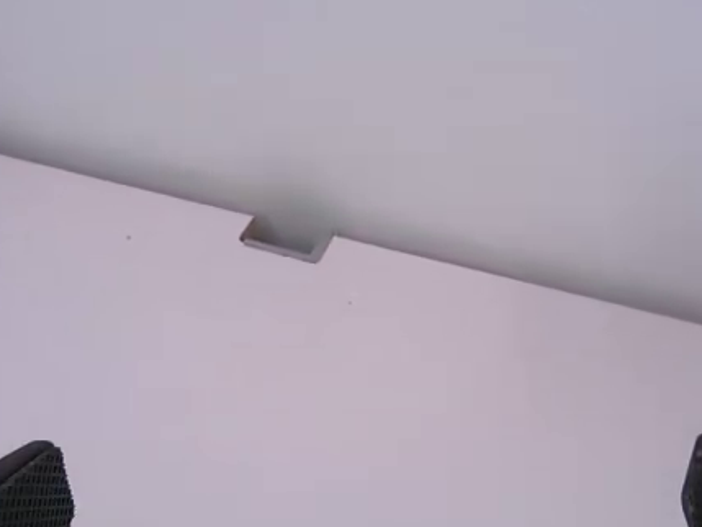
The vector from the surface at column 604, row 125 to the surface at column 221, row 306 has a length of 27.0 centimeters.
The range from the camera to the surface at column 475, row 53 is 37.2 centimeters.
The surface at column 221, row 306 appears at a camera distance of 43.7 centimeters.
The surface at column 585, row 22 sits 33.8 centimeters from the camera.
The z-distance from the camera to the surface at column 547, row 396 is 38.5 centimeters.
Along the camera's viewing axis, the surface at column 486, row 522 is 33.4 centimeters out.
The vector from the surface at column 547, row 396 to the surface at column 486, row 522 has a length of 8.9 centimeters.
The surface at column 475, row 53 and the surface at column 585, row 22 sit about 6.4 centimeters from each other.
